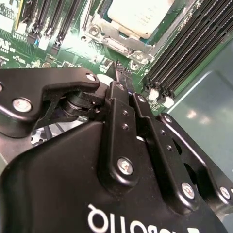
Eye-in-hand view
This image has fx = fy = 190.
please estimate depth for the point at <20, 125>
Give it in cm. 6.9 centimeters from the camera.
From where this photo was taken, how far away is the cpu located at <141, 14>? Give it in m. That's 0.155 meters.
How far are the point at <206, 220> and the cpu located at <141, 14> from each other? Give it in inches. Approximately 5.7 inches.
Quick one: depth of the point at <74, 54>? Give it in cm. Looks like 18.2 centimeters.
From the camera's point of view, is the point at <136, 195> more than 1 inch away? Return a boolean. true
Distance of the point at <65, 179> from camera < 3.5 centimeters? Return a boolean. false
